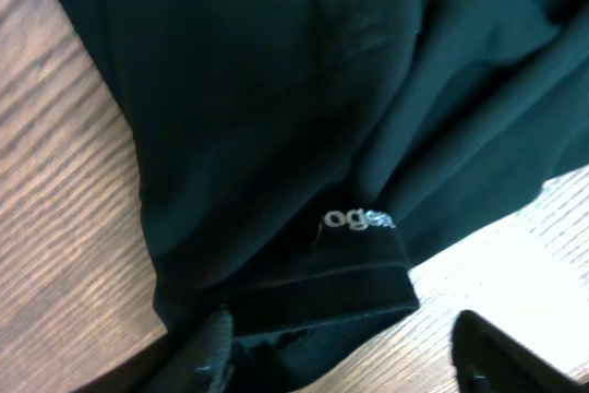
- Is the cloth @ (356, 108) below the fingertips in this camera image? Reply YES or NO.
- NO.
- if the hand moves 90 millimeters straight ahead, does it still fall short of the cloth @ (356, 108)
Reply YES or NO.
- NO.
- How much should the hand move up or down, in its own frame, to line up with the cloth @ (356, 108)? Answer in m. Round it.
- 0.05 meters up.
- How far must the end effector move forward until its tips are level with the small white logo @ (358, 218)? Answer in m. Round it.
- 0.04 meters.
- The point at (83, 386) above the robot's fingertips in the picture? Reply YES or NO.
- NO.
